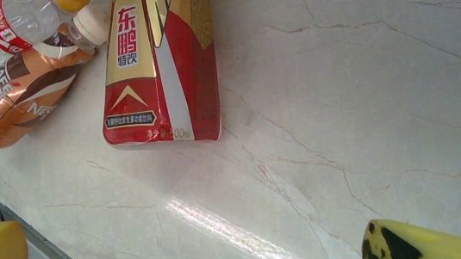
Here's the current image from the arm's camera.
approach-axis distance from the fingertips to the brown bottle at (15, 94) ... 195 mm
the gold-and-red bottle at (162, 33) distance from fingertips ... 130 mm
side shift to align with the brown bottle at (15, 94) ... 149 mm to the left
